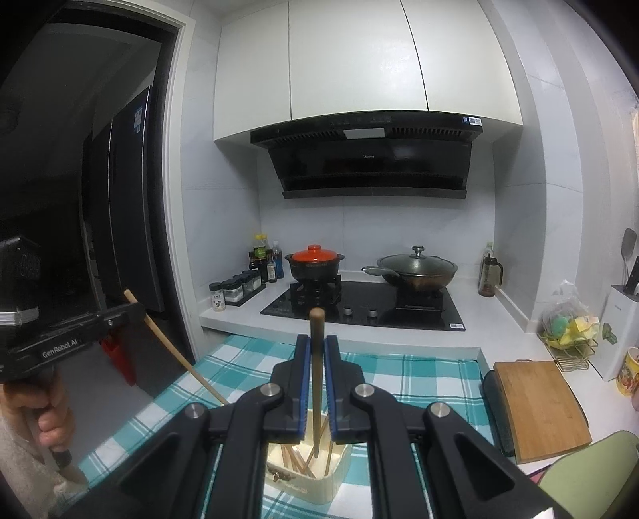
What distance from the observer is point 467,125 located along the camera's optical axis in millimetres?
597

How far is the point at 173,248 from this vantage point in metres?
0.777

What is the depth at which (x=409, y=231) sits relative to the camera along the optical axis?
3.652 ft

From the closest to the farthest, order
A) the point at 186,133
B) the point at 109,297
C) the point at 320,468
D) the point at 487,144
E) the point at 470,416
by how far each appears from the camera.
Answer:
the point at 320,468
the point at 470,416
the point at 186,133
the point at 487,144
the point at 109,297

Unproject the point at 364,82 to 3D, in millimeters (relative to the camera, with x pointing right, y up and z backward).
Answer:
(169, 676, -649)

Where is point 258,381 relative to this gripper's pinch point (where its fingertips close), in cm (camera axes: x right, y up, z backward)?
(-15.9, -25.4, -49.6)

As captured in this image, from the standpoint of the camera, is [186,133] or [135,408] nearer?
[186,133]

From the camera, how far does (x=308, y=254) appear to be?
993 mm

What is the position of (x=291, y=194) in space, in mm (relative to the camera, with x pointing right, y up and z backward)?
(-120, 408, -1171)

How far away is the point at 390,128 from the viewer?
740 millimetres

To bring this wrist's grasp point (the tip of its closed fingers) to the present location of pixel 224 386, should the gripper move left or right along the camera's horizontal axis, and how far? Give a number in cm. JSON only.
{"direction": "left", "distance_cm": 25.3}

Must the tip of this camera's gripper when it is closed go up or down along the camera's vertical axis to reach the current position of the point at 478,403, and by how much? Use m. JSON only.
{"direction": "down", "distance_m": 0.281}

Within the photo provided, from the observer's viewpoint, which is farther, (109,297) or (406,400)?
(109,297)

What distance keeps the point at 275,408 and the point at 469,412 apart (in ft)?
1.949

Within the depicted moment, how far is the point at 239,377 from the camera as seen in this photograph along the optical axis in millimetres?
640

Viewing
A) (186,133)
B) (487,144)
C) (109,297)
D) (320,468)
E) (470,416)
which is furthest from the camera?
(109,297)

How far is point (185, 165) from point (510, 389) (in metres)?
1.216

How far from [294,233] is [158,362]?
1044mm

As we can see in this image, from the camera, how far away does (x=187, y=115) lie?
2.333ft

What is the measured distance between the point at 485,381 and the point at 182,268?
1.032m

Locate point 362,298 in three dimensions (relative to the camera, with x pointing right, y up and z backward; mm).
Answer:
(192, -91, -1002)

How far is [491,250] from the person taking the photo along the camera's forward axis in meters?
0.939

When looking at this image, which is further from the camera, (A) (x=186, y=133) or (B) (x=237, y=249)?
(B) (x=237, y=249)

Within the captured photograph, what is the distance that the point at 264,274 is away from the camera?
1252 millimetres

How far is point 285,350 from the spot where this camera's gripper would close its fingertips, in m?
0.674

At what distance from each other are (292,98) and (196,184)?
0.500m

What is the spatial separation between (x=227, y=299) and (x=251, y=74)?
0.981 metres
